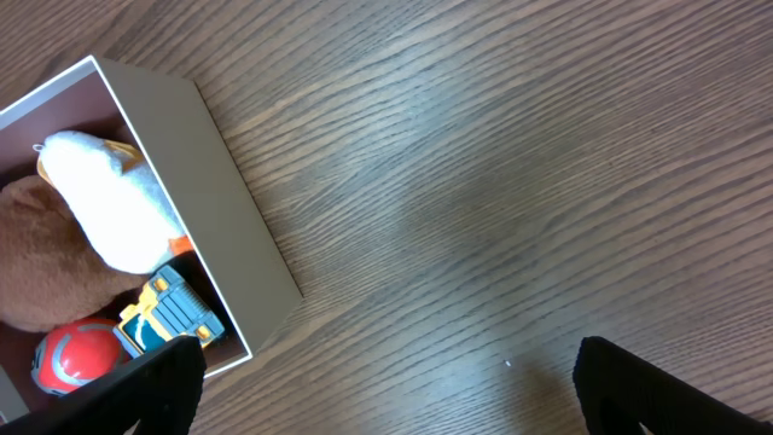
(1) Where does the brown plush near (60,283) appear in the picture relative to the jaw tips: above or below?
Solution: above
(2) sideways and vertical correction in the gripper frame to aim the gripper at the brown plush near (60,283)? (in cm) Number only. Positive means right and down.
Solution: [-22.5, 8.4]
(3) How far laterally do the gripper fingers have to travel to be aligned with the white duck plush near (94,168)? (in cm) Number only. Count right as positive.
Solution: -18.4
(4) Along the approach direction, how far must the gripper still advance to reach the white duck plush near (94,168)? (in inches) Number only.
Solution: 6.4
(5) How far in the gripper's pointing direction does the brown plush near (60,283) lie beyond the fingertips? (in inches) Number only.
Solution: 6.0
